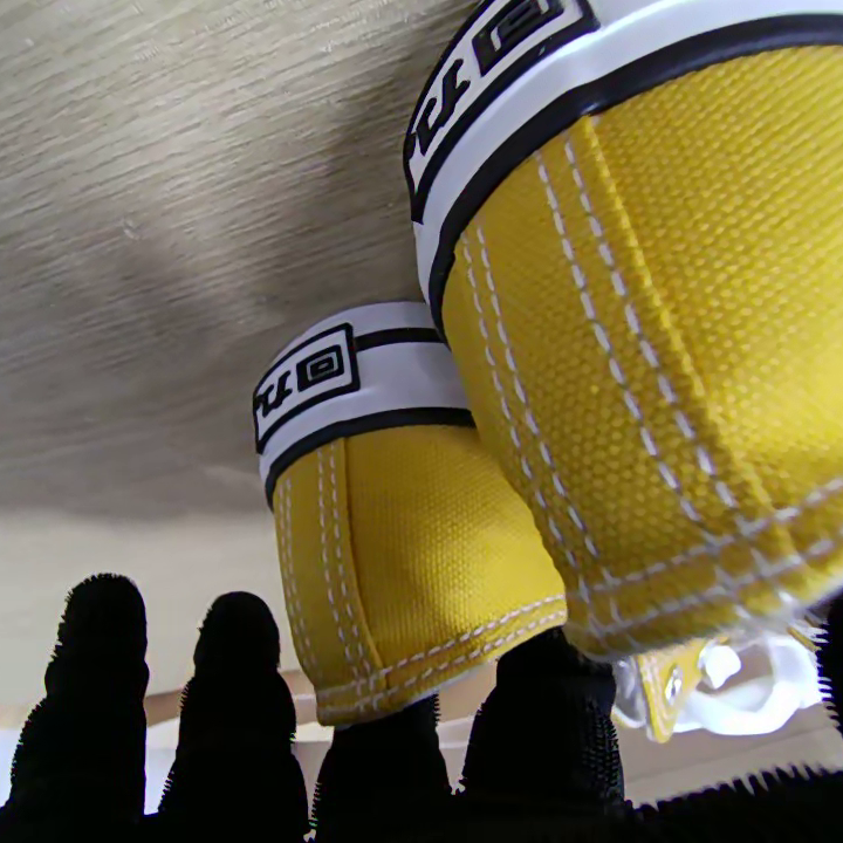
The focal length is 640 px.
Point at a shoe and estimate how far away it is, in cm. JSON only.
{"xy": [418, 577], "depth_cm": 10.7}
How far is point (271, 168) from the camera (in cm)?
9.8
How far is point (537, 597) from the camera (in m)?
0.110
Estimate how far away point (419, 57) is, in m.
0.085
